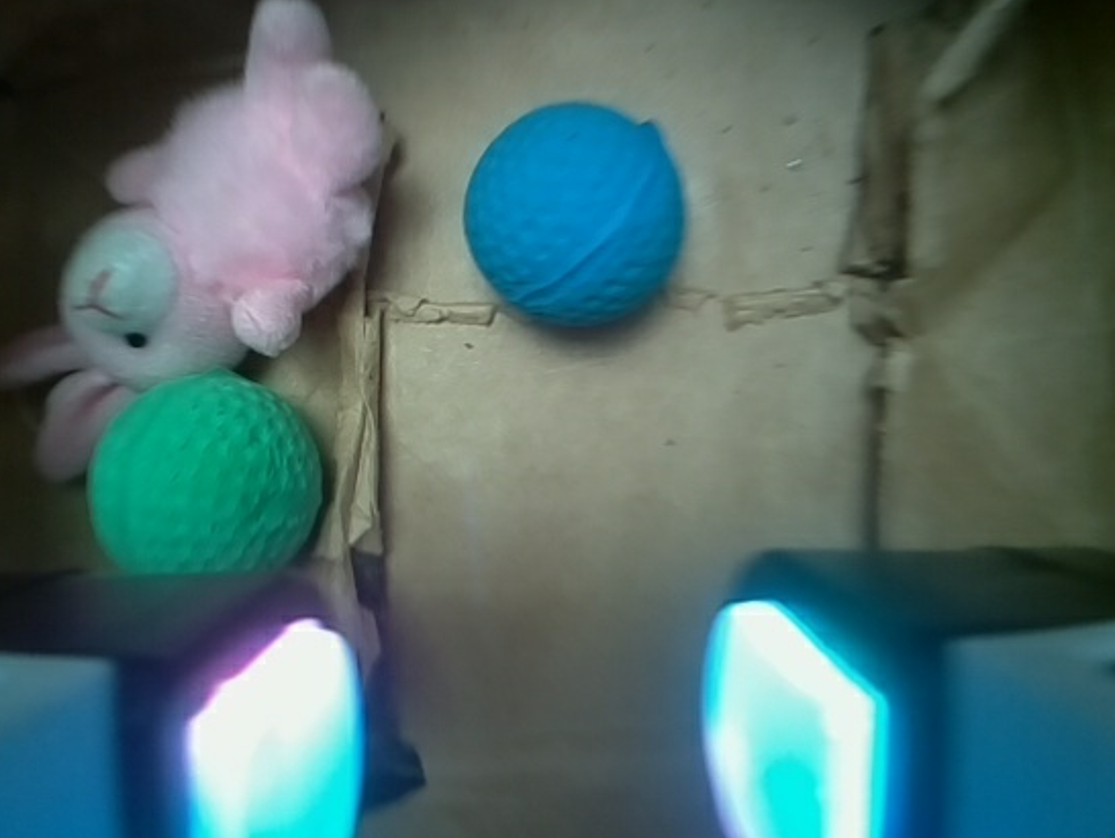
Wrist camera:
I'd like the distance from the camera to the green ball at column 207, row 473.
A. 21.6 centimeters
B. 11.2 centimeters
B.
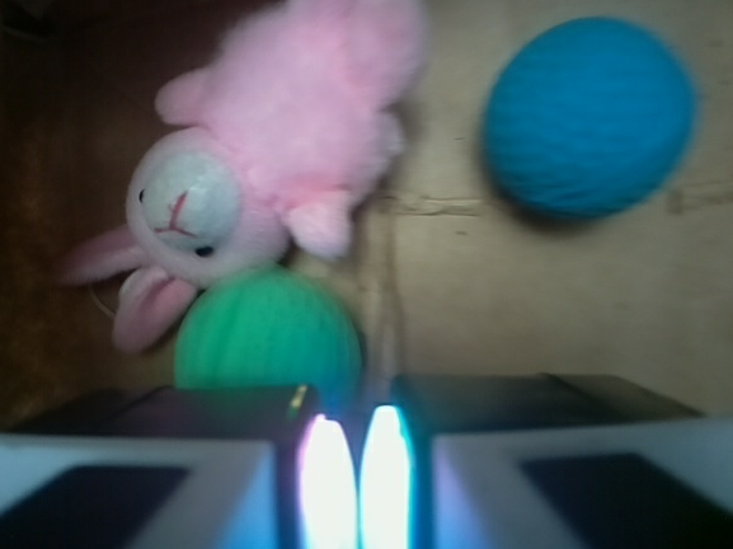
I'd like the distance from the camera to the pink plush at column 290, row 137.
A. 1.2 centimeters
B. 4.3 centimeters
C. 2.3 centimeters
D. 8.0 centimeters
D.
